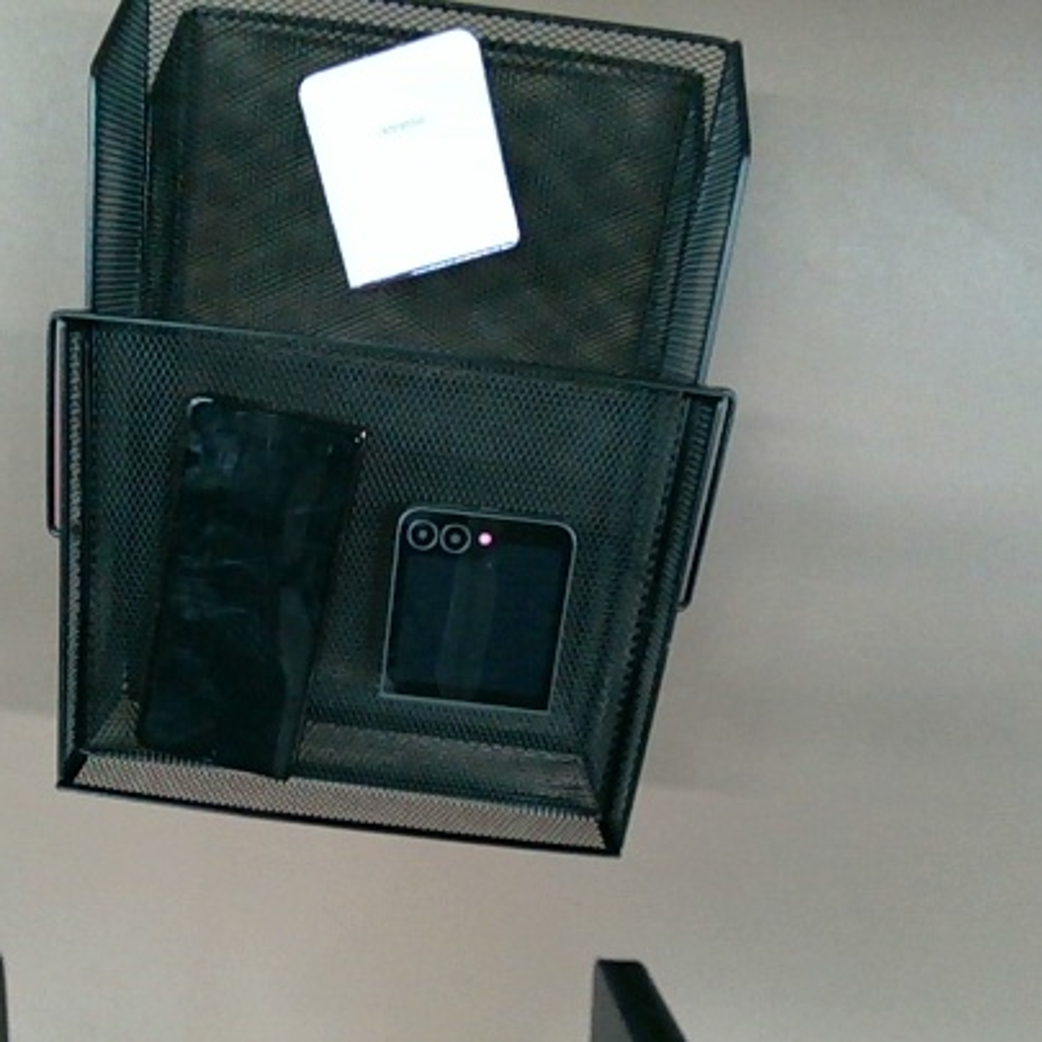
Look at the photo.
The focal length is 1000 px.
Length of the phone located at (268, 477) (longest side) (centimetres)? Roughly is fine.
around 15 centimetres
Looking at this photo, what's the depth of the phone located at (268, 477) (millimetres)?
around 398 millimetres
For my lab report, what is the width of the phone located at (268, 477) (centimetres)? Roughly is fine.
around 7 centimetres
